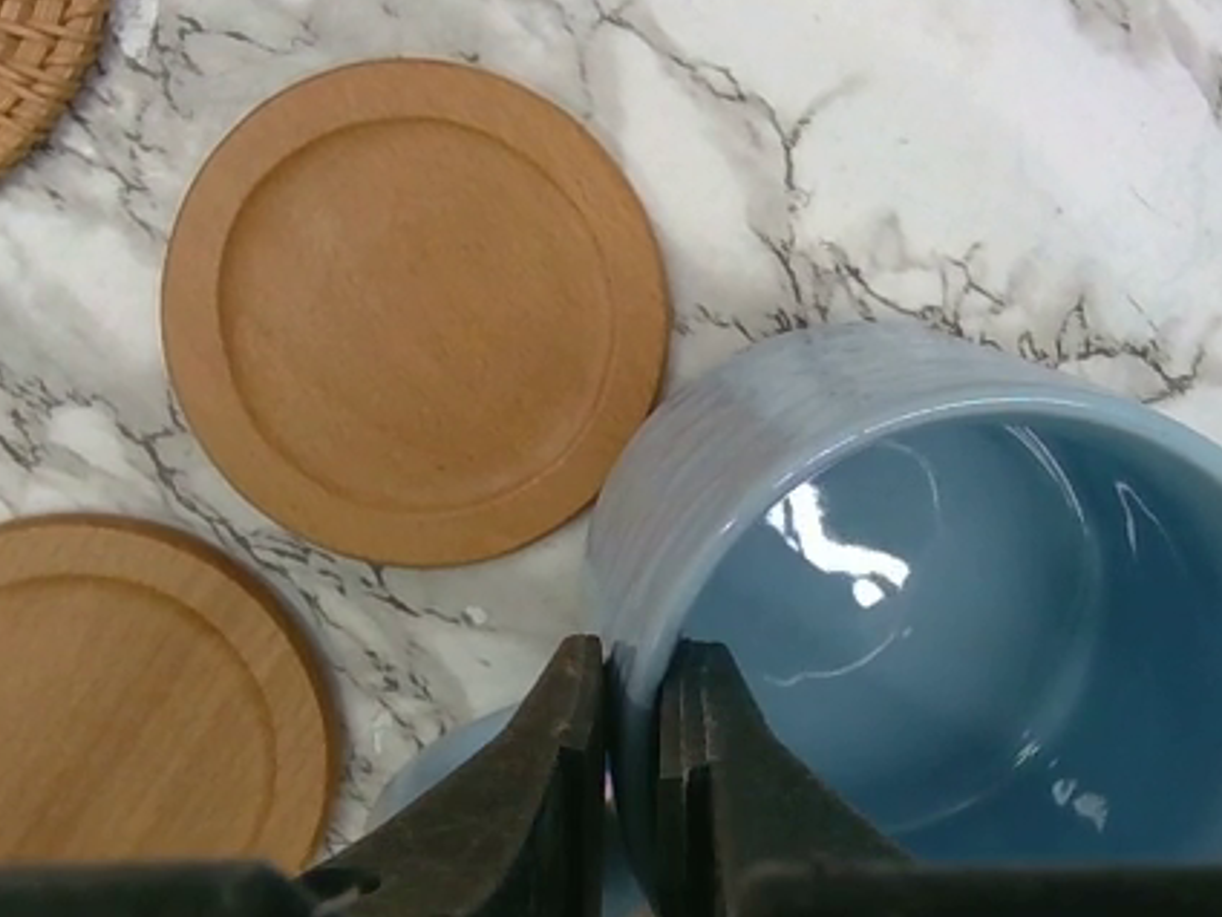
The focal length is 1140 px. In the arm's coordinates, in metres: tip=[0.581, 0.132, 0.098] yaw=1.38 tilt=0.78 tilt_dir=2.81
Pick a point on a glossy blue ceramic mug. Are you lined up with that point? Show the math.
Glossy blue ceramic mug: pixel (1021, 612)
Where the gripper would land if lowered vertically: (613, 591)
Gap right in the picture ≈ 0.071 m
Gap up in the picture ≈ -0.004 m
Picture right, in the arm's axes = (cos(yaw), sin(yaw)) = (cos(1.38), sin(1.38)) = (0.190, 0.982)
Picture up, in the arm's axes = (-sin(yaw), cos(yaw)) = (-0.982, 0.190)
Move = gap right * picture right + gap up * picture up = 0.071 * (0.190, 0.982) + (-0.004) * (-0.982, 0.190) = (0.017, 0.069) m
Target = tip + move = (0.581, 0.132) + (0.017, 0.069) = (0.598, 0.201) m
Distance to move = sqrt(0.017^2 + 0.069^2) = 0.071 m
Lined up (within 0.02 m)? 0.071 >= 0.02, so no
